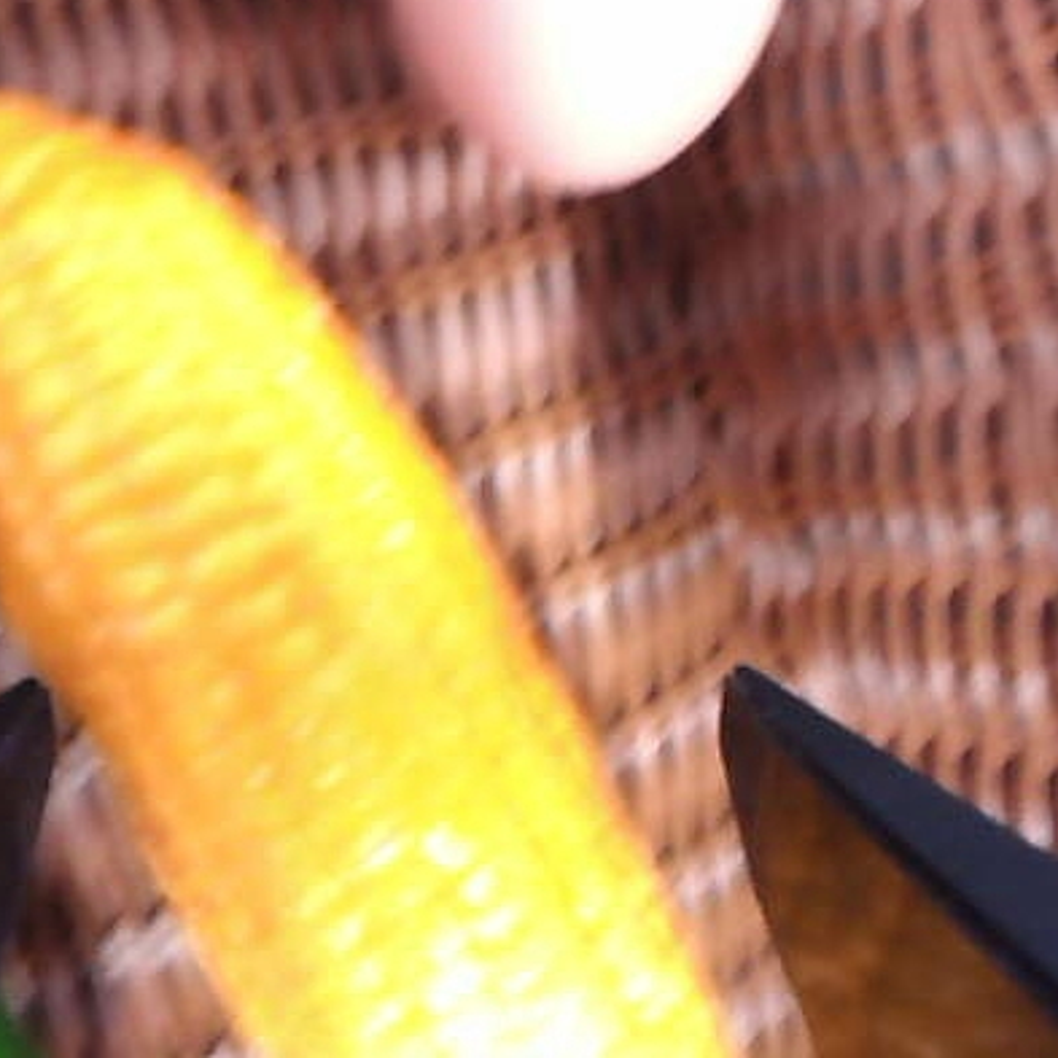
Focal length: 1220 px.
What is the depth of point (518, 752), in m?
0.116
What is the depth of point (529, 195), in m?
0.160
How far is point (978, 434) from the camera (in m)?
0.137
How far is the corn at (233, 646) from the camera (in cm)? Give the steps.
True size ≈ 4.2 cm
Edge pixels: (88, 729), (470, 512)
Apparent size = √((470 − 88)² + (729 − 512)²) = 439 px
Depth = focal length × true size / apparent size = 1220 × 4.2 / 439 = 11.7 cm
